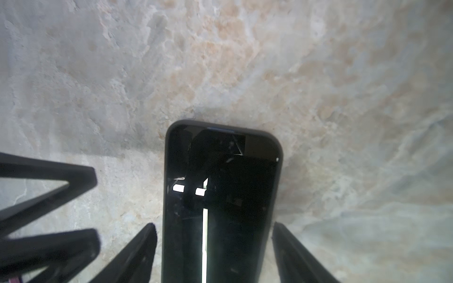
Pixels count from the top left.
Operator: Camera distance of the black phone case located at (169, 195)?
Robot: 12.2 centimetres
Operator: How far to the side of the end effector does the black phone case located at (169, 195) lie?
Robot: Left by 3.3 centimetres
